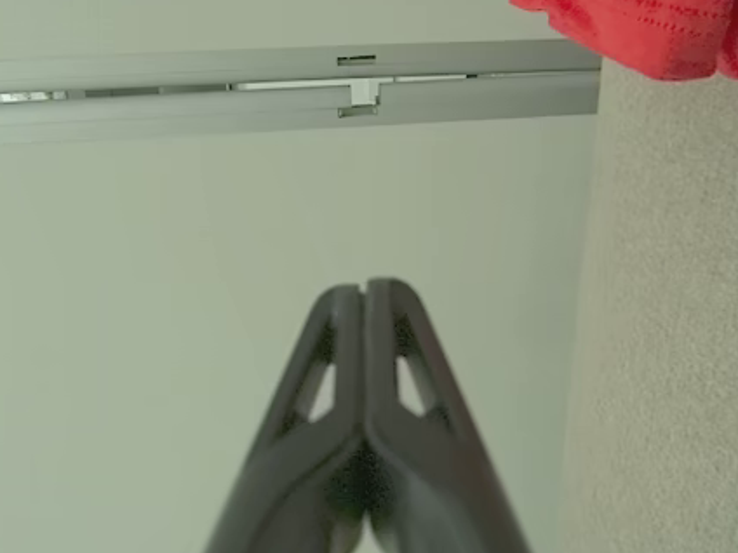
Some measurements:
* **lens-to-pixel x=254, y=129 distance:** 0.662m.
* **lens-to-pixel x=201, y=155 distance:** 0.663m.
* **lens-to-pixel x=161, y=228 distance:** 0.692m.
